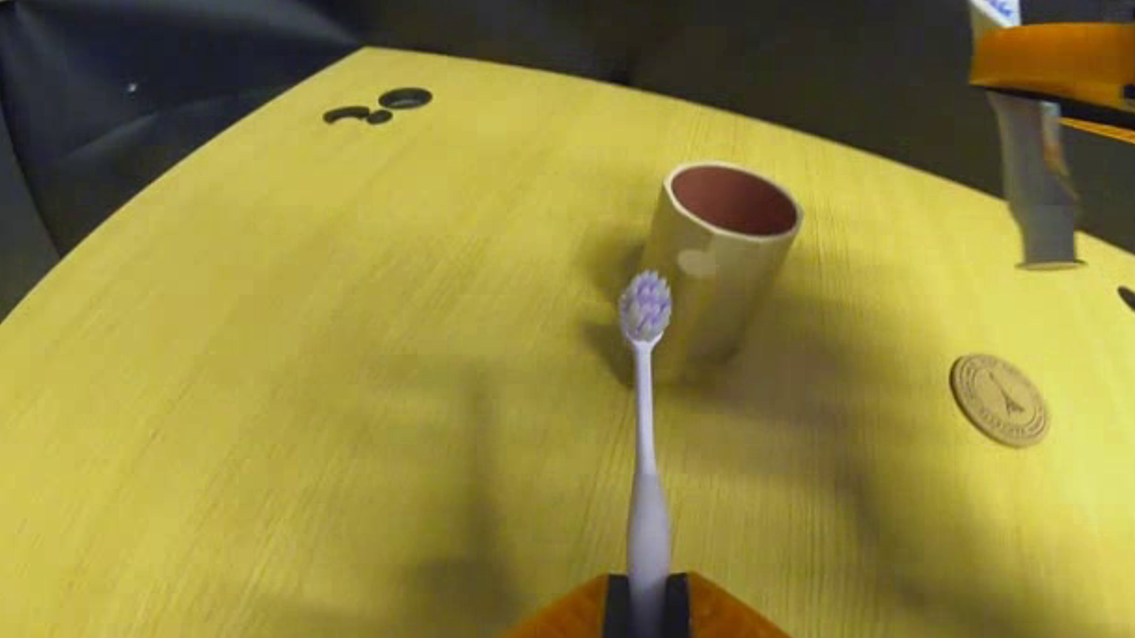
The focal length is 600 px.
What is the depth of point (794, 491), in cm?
29.0
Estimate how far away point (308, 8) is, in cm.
49.2
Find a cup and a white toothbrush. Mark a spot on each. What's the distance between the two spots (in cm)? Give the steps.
Cup: pixel (701, 237), depth ≈ 28.1 cm
White toothbrush: pixel (643, 306), depth ≈ 16.8 cm
Gap across the image ≈ 4.9 cm
Depth gap = 28.1 − 16.8 = 11.3 cm
Total distance = √(gap across the image² + depth gap²) = √(4.9² + 11.3²) = 12.3 cm
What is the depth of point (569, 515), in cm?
25.7
